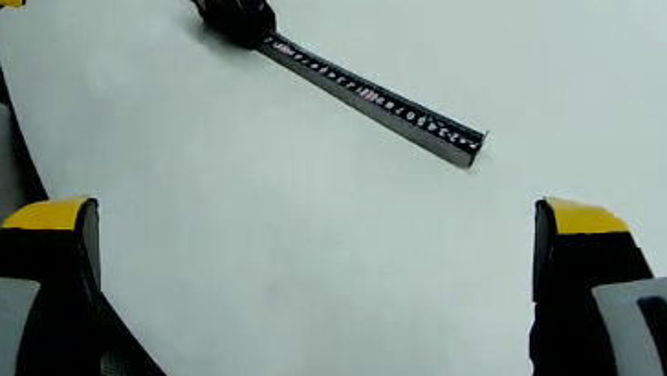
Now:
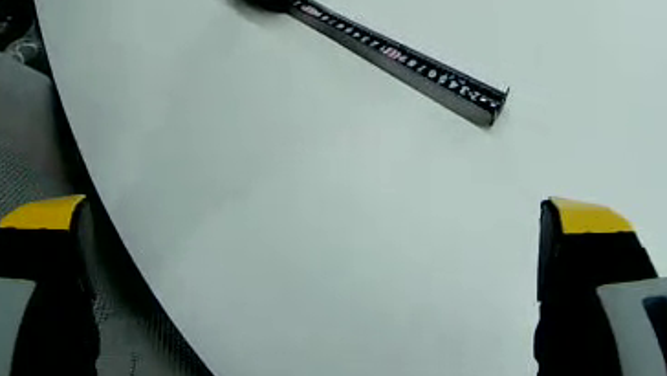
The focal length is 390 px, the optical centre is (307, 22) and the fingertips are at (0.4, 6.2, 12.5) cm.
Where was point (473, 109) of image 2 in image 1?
[452, 150]
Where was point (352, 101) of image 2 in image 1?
[328, 141]
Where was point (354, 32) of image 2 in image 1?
[329, 72]
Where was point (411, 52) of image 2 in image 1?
[388, 94]
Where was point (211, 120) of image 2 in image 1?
[183, 159]
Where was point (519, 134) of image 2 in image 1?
[497, 173]
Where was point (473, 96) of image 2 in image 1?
[452, 137]
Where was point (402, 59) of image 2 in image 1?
[379, 101]
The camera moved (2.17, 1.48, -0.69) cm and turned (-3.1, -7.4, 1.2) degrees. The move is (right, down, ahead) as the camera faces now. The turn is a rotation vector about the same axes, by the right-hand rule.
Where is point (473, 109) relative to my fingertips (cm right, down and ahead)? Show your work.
Match in image 1: (452, 150)
Lens distortion: noticeable, but triangulation still works here
Without the rotation = (452, 150) rotated by (3.1, 7.4, -1.2) degrees = (512, 130)
Parallax in x = 512 - 473 = 39 px
Pixels from centre = 512 - 307 = 205 px
Depth = (focal length × move right - pixels from centre × move ahead) / parallax = (390 × 2.17 - 205 × (-0.69)) / 39 = (846.3 - (-141.45)) / 39 = 987.75 / 39 = 25.3 cm
Right of the camera ≈ 11.7 cm
Down from the camera ≈ 6.1 cm
From the fingertips = (right, down, depth) - fingertips = (11.7, 6.1, 25.3) - (0.4, 6.2, 12.5) = (11.3, -0.1, 12.8) cm
Between the fingers? no
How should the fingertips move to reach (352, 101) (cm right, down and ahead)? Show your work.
Match in image 1: (328, 141)
Lens distortion: small
Without the rotation = (328, 141) rotated by (3.1, 7.4, -1.2) degrees = (381, 119)
Parallax in x = 381 - 352 = 29 px
Pixels from centre = 381 - 307 = 74 px
Depth = (focal length × move right - pixels from centre × move ahead) / parallax = (390 × 2.17 - 74 × (-0.69)) / 29 = (846.3 - (-51.06)) / 29 = 897.36 / 29 = 30.9 cm
Right of the camera ≈ 3.7 cm
Down from the camera ≈ 6.4 cm
From the fingertips = (right, down, depth) - fingertips = (3.7, 6.4, 30.9) - (0.4, 6.2, 12.5) = (3.3, 0.2, 18.4) cm
Between the fingers? no
